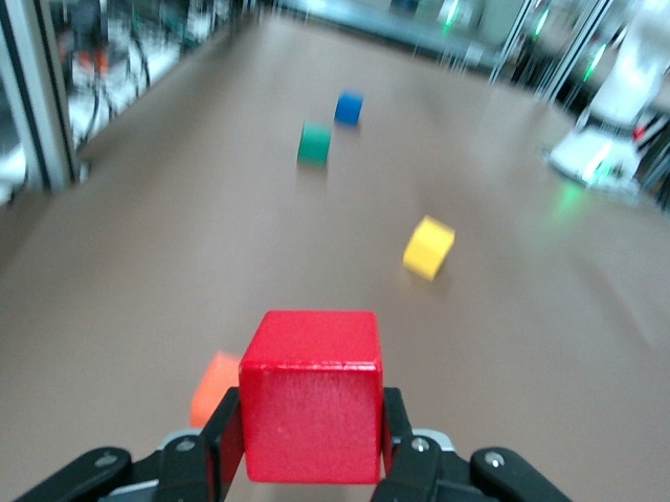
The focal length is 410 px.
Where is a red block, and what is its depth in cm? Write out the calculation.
Pixel: (311, 411)
Edge pixels: (241, 397), (382, 397)
Span in pixels = 382 − 241 = 141 px
Real span ≈ 4.9 cm
Distance = focal length × real span / span in pixels = 410 × 4.9 / 141 = 14.2 cm
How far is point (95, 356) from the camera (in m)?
0.37
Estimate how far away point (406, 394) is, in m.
0.42
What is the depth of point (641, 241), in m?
0.82
